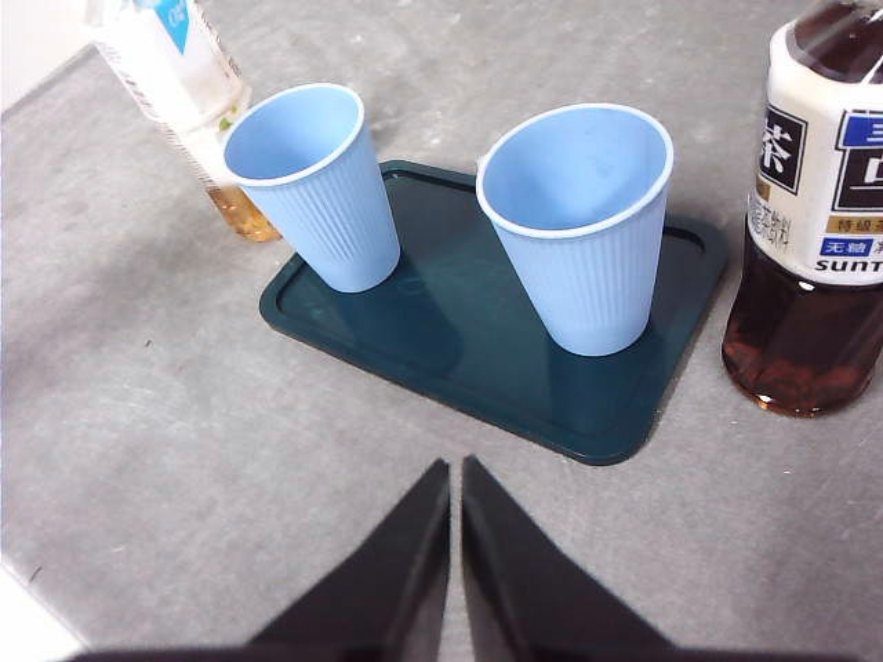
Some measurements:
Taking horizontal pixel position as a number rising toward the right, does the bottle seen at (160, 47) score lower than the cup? yes
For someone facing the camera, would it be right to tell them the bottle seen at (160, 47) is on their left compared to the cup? no
